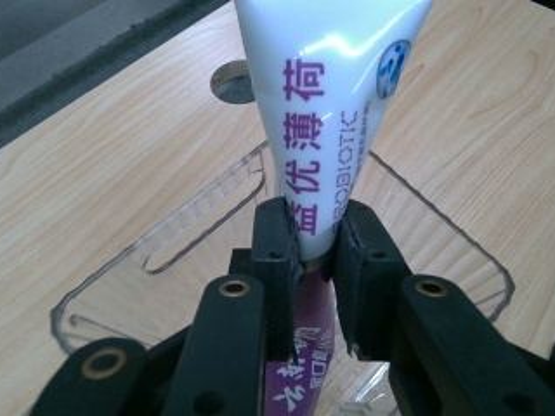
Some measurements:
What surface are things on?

A light wood-grain tabletop

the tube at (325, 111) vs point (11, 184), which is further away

point (11, 184)

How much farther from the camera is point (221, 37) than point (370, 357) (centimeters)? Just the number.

24.6

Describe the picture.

A black gripper holds a white and purple tube with Chinese lettering above a clear plastic basket on a light wood-grain table.

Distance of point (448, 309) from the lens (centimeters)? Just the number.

6.5

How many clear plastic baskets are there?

One basket

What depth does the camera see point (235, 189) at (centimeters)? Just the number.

13.1

